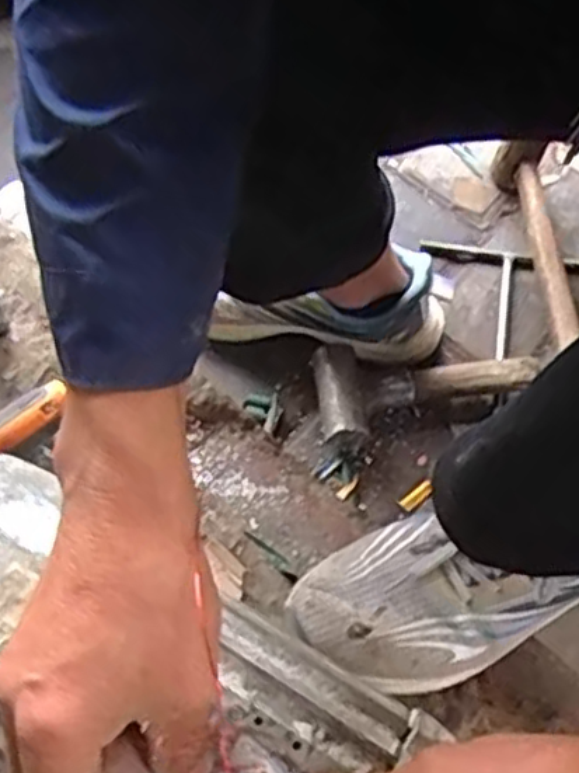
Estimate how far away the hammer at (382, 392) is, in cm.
77.9
